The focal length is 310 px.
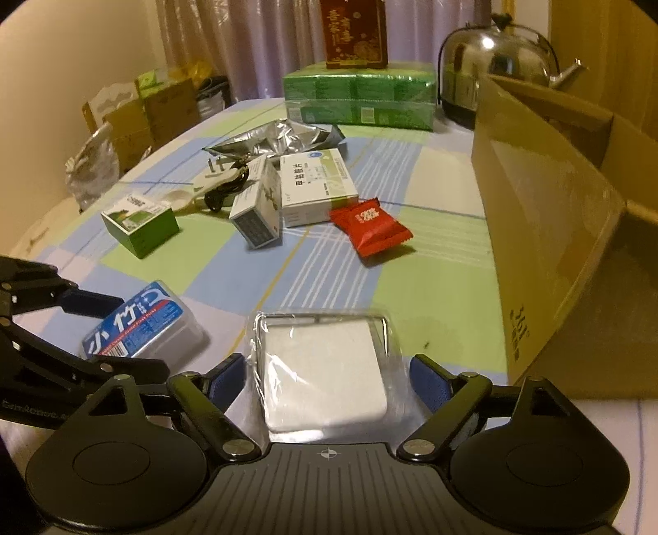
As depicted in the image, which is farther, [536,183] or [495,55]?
[495,55]

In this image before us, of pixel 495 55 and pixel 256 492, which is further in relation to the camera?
pixel 495 55

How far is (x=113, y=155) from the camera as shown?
0.90 meters

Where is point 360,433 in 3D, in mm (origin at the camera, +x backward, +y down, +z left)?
(-115, 58, -12)

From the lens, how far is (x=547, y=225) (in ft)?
0.42

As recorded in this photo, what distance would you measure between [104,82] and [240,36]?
2.631 feet

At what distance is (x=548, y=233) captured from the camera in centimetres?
12.6

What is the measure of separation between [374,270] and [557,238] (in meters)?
0.14

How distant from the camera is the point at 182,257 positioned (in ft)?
0.88

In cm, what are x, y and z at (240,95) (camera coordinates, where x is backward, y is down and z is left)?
(-138.1, -103.2, 47.6)

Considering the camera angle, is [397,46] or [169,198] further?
[397,46]

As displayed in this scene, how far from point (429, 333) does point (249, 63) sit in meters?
1.67

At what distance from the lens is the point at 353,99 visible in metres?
0.44

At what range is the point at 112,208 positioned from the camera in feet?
0.99

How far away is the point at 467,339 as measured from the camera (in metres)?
0.19

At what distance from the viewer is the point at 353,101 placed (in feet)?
1.45

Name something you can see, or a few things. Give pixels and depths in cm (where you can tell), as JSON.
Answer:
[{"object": "red box", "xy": [353, 30], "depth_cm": 39.0}, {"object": "clear-wrapped white pack", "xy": [324, 370]}]

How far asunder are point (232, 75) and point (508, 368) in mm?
1750
